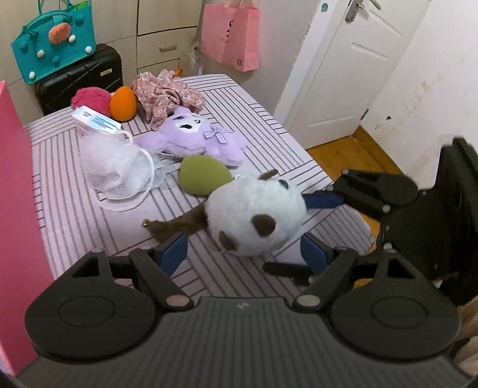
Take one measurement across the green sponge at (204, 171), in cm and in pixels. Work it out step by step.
Physical span ≈ 4.6 cm
Endpoints: (179, 186), (220, 162)
Span in pixels = √((220 − 179)² + (186 − 162)²) = 48 px
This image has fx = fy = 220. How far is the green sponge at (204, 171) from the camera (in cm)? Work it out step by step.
Distance from the camera = focal length × physical span / span in pixels = 220 × 4.6 / 48 = 21.1 cm
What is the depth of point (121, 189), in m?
0.17
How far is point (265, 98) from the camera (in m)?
0.83
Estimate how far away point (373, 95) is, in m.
1.19
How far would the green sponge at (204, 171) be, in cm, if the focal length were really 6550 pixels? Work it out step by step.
Distance from the camera = focal length × physical span / span in pixels = 6550 × 4.6 / 48 = 627.7 cm
